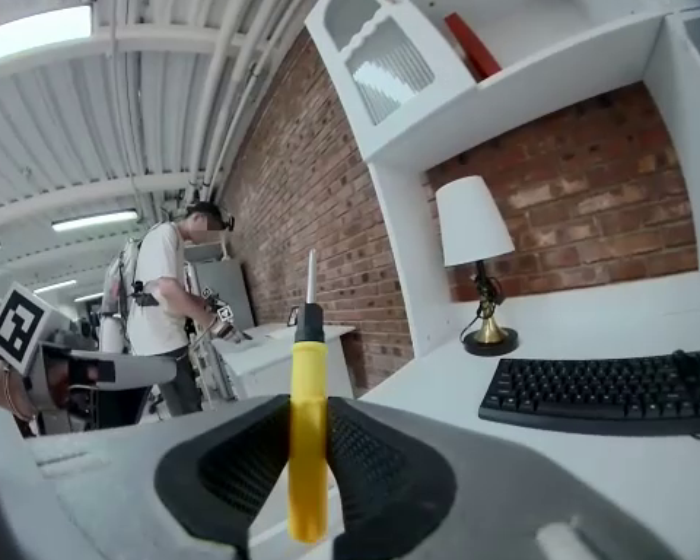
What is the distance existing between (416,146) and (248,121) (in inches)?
72.90

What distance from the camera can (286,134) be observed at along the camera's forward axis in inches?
50.16

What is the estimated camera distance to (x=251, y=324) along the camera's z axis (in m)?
2.23

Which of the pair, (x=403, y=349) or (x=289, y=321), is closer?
(x=403, y=349)

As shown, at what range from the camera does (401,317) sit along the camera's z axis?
937mm

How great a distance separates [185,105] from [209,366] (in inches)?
110.52

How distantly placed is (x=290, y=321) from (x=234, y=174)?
5.883 ft

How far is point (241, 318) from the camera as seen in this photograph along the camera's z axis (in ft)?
7.10

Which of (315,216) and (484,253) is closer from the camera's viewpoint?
(484,253)

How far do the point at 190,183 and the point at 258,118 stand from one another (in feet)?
4.14

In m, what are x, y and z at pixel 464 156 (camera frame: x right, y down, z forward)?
(0.368, -0.385, 0.633)

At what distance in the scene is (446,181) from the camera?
696 mm

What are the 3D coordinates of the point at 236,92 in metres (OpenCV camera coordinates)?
(-0.769, -1.412, 1.230)

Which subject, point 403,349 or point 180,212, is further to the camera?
point 180,212

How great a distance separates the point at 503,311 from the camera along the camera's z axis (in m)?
0.57

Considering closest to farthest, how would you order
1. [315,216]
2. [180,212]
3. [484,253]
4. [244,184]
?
[484,253]
[315,216]
[244,184]
[180,212]

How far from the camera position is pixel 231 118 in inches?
57.62

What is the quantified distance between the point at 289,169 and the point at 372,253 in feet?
2.76

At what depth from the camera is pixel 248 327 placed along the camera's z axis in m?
2.20

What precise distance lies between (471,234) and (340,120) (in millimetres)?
883

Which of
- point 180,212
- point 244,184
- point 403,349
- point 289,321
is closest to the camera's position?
point 403,349

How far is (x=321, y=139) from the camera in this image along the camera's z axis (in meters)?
1.06

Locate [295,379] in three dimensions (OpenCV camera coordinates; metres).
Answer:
(-0.027, 0.050, 0.102)
